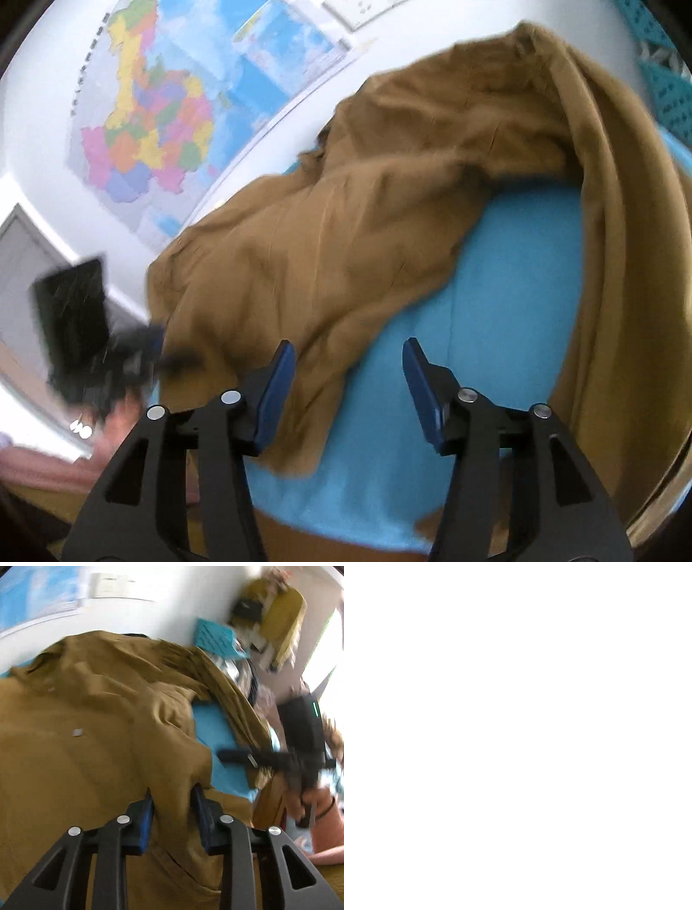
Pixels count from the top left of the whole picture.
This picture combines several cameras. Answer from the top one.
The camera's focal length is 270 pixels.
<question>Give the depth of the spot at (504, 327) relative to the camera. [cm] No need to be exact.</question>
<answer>13 cm</answer>
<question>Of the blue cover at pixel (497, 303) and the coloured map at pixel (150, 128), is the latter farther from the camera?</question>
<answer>yes</answer>
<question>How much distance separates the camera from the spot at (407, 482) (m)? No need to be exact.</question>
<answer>0.12 m</answer>
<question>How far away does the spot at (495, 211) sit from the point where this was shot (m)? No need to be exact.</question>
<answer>0.17 m</answer>
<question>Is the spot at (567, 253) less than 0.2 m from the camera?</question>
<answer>yes</answer>
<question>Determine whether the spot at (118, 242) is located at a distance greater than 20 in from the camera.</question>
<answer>yes</answer>
